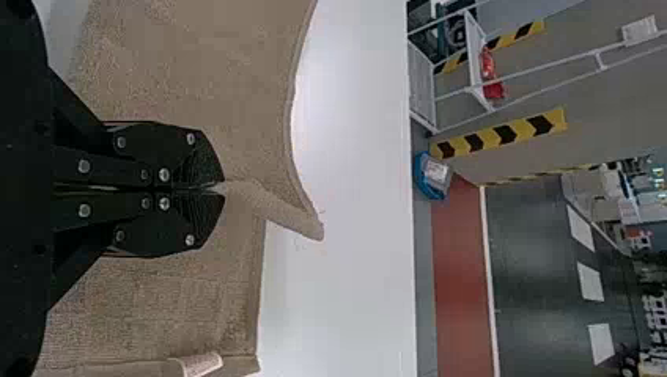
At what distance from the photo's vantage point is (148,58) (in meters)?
0.27

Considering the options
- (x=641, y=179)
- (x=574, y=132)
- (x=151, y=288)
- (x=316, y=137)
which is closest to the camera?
(x=151, y=288)

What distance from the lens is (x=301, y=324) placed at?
1.093 feet

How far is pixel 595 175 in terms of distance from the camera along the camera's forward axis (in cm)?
585.4

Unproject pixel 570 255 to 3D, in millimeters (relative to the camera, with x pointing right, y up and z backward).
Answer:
(3511, -1036, -5132)

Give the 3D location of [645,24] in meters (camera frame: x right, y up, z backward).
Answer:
(1.500, 0.796, -1.661)

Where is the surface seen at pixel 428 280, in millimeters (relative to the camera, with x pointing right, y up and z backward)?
(551, -573, -2087)

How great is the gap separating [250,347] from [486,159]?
2.32 meters

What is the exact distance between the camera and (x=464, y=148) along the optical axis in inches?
86.93

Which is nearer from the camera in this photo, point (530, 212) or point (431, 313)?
point (431, 313)

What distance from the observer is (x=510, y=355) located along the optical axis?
2.77 meters

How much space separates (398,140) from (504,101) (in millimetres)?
1828

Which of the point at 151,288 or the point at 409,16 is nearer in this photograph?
the point at 151,288

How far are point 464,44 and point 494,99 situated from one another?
697 millimetres

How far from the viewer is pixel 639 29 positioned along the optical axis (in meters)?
1.67

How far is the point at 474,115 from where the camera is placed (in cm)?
216.6

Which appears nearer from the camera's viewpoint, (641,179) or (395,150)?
(395,150)

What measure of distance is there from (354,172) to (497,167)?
228.5 cm

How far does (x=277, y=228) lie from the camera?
1.091 ft

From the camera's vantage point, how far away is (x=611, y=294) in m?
7.05

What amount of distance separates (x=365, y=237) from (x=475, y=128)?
1968 mm

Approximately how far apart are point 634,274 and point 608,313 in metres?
4.53

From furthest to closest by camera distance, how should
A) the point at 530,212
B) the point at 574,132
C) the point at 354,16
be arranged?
the point at 530,212 → the point at 574,132 → the point at 354,16
